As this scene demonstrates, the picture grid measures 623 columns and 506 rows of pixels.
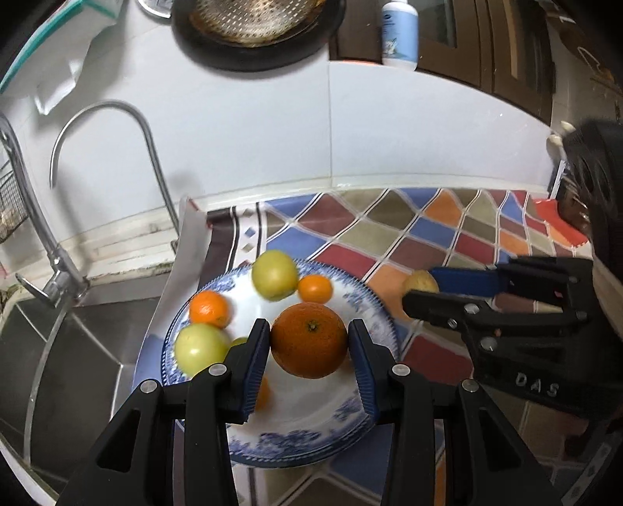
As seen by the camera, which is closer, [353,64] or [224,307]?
[224,307]

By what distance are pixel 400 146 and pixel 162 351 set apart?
1.423 feet

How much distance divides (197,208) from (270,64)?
0.225m

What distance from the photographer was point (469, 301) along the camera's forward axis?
103 mm

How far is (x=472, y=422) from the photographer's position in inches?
1.84

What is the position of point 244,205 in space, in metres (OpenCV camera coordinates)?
(-0.094, -0.087, 0.338)

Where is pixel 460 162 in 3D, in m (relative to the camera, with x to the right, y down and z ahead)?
(0.298, -0.201, 0.370)

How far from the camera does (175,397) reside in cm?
6.4

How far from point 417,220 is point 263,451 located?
0.382 meters

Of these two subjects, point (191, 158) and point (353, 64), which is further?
point (191, 158)

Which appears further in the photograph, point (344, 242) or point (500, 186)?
point (500, 186)

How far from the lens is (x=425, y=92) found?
0.279 meters

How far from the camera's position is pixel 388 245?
318 mm

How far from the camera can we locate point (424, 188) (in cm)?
37.0

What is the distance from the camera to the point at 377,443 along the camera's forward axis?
0.136 m

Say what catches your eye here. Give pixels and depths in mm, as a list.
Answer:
- large round orange [309, 339]: 111 mm
- blue-and-white patterned plate [311, 435]: 139 mm
- multicoloured diamond-check mat [447, 230]: 346 mm

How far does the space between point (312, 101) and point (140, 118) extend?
0.226 m

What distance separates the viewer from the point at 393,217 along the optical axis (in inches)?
14.58
